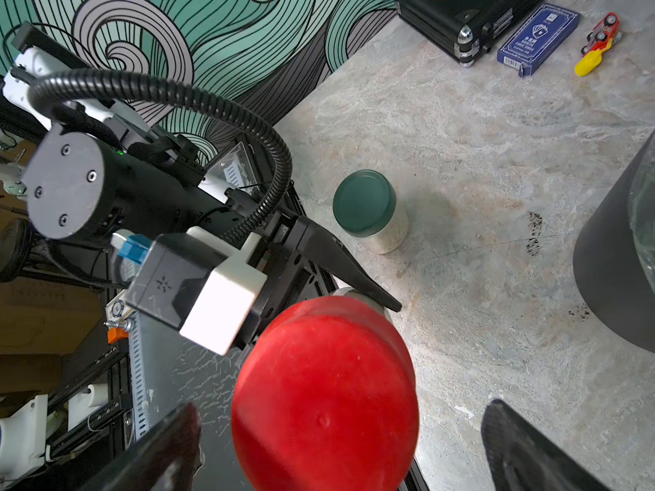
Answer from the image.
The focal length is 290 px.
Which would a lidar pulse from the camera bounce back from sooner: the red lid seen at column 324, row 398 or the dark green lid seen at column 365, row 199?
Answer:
the red lid
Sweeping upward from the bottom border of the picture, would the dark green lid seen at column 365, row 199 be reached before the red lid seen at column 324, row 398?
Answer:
no
